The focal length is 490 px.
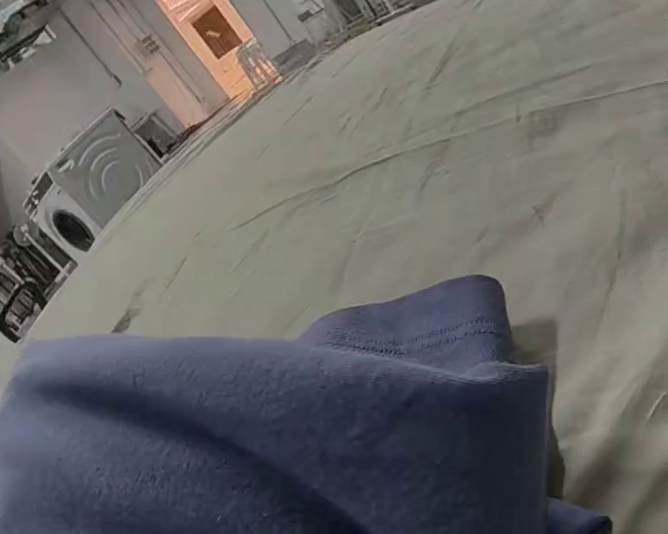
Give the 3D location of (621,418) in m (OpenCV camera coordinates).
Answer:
(0.067, 0.034, 0.097)

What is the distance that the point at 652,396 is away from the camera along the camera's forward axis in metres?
0.096

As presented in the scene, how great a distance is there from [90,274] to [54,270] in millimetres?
6907

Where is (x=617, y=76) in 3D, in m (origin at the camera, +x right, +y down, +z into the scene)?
(0.147, -0.119, 0.237)

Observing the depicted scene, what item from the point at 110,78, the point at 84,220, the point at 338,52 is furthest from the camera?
the point at 110,78

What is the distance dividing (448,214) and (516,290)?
0.224 ft

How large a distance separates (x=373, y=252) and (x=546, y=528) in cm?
15.7

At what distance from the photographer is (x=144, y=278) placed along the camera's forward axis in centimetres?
48.1

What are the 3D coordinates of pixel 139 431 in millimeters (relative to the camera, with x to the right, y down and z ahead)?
(-52, 38, 118)

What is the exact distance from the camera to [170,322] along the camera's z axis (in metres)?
0.331

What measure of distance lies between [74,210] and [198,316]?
267.6cm

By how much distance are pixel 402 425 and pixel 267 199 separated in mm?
319

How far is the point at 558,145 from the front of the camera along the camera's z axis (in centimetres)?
20.9

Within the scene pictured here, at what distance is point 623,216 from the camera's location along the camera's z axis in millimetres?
149

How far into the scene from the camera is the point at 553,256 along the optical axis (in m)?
0.154

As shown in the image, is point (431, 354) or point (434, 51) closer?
point (431, 354)

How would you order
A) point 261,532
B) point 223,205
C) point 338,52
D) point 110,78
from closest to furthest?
point 261,532 < point 223,205 < point 338,52 < point 110,78

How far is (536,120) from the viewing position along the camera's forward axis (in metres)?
0.240

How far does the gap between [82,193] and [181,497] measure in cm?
282.7

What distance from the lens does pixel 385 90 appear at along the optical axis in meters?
0.453

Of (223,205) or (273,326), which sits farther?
(223,205)

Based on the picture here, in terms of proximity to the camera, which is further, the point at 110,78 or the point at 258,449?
the point at 110,78

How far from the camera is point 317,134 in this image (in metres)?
0.461
